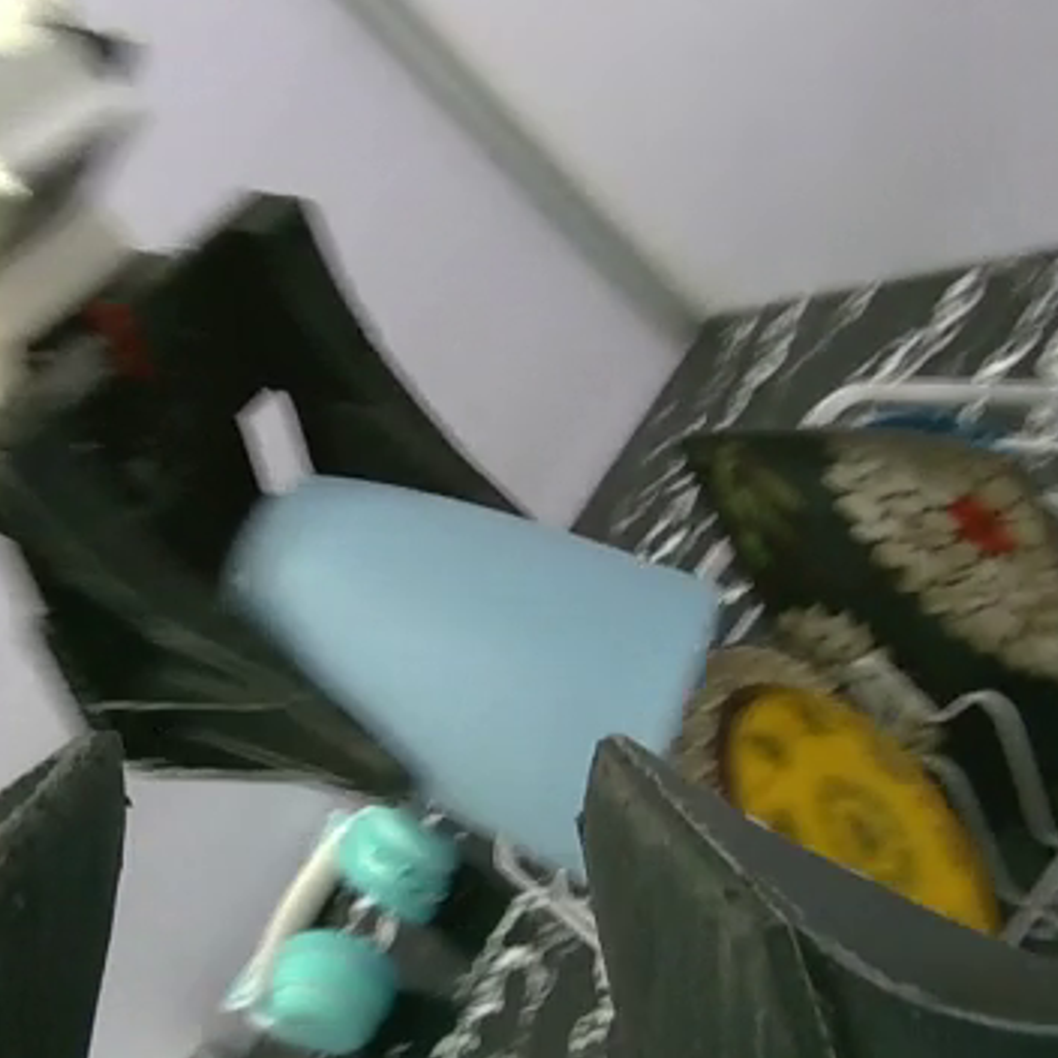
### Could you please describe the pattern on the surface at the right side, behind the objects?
It is dark with white, marble-like streaks.

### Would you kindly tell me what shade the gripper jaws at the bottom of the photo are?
The gripper jaws are a dark, nearly black shade.

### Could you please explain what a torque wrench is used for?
A torque wrench is used to tighten a nut or bolt to a specific torque.

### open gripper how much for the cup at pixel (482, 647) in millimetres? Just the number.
62

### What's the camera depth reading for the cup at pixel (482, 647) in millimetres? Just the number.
252

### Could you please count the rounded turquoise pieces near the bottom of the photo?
There are two rounded turquoise pieces.

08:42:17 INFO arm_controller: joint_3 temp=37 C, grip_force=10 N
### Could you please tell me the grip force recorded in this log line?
10 N

